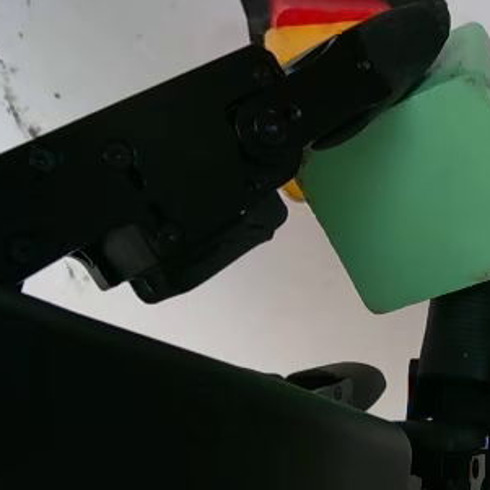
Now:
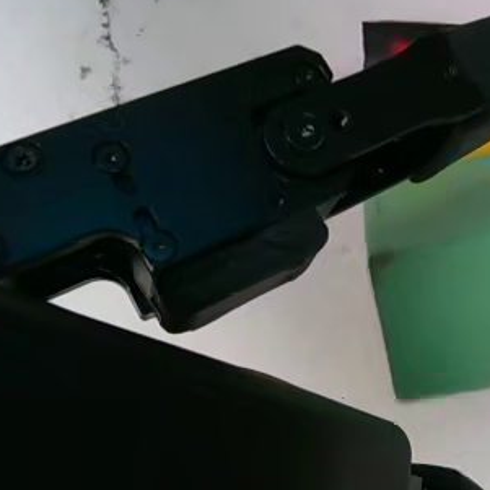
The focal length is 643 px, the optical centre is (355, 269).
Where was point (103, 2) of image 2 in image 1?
out of view
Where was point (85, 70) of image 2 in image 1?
out of view
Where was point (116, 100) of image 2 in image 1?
[13, 111]
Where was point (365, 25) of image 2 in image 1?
out of view
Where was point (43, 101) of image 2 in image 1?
out of view
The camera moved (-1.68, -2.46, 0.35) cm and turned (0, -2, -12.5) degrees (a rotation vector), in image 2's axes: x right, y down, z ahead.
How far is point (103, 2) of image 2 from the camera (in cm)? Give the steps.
Match in image 1: out of view, so can't triangulate
Depth by eye ≈ 26.1 cm
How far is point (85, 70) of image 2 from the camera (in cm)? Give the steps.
Match in image 1: out of view, so can't triangulate
Depth by eye ≈ 27.4 cm
